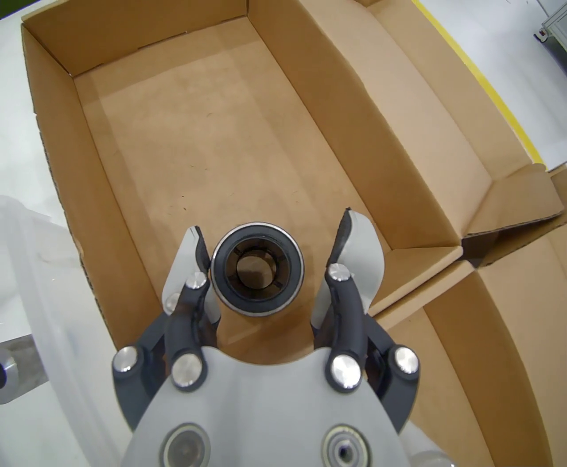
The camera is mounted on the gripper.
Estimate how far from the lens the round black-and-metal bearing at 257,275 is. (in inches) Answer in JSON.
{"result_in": 7}
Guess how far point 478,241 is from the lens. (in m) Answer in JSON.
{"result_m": 0.13}
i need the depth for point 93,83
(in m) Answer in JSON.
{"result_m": 0.20}
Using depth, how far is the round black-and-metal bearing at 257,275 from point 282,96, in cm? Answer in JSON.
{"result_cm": 18}
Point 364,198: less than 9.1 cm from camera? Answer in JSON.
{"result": false}
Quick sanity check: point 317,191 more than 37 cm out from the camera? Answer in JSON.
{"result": false}
